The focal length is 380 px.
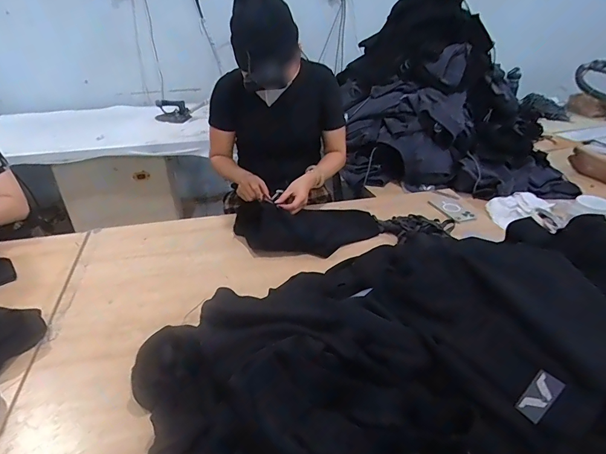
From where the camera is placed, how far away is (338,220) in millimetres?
1081

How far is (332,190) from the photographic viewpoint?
170.5 cm

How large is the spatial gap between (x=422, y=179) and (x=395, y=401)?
1.059 m

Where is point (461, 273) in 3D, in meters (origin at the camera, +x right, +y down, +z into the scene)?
(0.202, 0.059, 0.486)

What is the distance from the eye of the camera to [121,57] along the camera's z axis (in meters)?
2.182

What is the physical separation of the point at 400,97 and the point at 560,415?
1164 millimetres

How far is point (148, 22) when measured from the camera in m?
2.090

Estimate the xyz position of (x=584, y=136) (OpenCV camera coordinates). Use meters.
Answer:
(1.255, -0.402, 1.697)

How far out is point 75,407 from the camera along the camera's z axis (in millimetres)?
649

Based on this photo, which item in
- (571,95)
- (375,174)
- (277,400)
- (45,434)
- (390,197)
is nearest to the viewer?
(277,400)

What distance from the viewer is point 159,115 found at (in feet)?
6.571

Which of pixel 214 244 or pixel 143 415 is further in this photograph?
pixel 214 244

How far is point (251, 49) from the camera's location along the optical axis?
94.9 centimetres

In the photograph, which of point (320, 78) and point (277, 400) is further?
point (320, 78)

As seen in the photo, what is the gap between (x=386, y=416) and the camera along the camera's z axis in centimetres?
45.3

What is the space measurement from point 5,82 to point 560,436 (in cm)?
281.1

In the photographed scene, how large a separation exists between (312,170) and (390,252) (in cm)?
58.1

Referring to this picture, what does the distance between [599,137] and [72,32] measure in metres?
2.655

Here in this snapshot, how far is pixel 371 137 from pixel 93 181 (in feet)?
4.517

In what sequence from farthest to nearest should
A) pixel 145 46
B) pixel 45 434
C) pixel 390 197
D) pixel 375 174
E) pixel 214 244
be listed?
pixel 145 46, pixel 375 174, pixel 390 197, pixel 214 244, pixel 45 434

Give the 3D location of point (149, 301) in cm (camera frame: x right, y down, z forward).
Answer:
(-35.0, 17.0, 86.8)

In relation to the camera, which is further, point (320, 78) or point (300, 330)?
point (320, 78)

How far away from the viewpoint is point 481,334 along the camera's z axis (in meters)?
0.458
